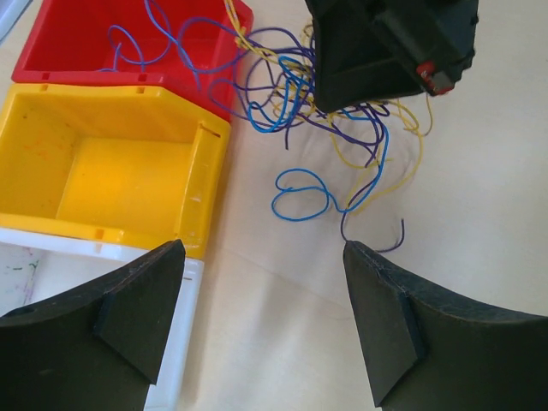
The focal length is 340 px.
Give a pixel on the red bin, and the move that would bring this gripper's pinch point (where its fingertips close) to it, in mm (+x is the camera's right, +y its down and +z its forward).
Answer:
(86,77), offset (-146, -122, 115)

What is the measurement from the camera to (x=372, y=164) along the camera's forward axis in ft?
0.96

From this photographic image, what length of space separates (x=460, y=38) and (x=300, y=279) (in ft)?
0.66

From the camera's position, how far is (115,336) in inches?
3.41

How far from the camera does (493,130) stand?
0.928 feet

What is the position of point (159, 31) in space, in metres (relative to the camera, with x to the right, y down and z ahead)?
(-0.121, -0.186, 0.345)

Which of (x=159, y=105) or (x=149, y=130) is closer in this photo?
(x=159, y=105)

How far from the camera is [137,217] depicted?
0.31 m

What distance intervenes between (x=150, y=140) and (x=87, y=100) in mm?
71

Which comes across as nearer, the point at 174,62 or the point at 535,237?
the point at 535,237

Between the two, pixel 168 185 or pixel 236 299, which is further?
pixel 168 185

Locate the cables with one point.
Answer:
(325, 128)

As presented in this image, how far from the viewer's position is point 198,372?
0.27 metres

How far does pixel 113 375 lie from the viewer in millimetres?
86

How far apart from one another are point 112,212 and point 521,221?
35.4 centimetres

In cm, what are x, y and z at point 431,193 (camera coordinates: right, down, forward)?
(13.0, -1.4, 27.8)

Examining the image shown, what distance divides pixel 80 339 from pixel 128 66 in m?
0.35

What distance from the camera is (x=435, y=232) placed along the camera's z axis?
27.0cm

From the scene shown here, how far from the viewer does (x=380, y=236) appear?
275 mm
